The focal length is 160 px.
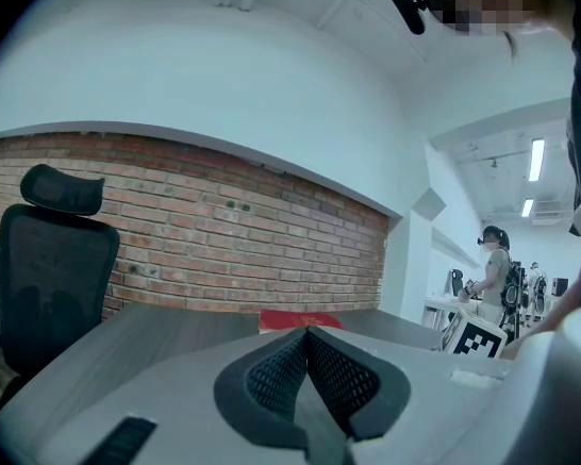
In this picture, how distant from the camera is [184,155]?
0.684m

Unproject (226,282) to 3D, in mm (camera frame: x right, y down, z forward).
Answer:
(-306, 231, 718)

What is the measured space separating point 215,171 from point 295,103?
56.2 cm

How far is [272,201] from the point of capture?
838mm

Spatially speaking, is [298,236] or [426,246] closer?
[298,236]

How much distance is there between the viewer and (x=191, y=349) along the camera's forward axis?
31.0 centimetres

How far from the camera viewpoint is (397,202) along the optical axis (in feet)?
3.465

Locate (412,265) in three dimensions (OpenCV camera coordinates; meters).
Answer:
(0.917, 0.241, 1.003)

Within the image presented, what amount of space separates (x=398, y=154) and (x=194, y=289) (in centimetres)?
168.7

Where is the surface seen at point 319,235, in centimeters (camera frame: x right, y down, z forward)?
(17.1, 1.8, 93.4)

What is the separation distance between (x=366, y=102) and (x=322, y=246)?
120.2 cm

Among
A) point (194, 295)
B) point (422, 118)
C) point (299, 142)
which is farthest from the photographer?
point (422, 118)

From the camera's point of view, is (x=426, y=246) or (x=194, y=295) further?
(x=426, y=246)

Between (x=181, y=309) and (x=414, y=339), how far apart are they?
0.918 meters

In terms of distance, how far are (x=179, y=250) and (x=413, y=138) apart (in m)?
1.834

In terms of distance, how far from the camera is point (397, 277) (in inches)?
40.79

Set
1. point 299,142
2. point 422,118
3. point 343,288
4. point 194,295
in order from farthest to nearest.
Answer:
point 422,118 → point 343,288 → point 299,142 → point 194,295

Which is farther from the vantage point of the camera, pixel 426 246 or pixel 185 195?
pixel 426 246

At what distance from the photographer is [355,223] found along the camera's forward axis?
1.058m

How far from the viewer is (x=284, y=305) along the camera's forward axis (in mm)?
816

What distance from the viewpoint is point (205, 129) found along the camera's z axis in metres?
0.601

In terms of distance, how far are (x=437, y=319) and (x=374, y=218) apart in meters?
1.767

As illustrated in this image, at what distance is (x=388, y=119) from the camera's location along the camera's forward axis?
1123 mm
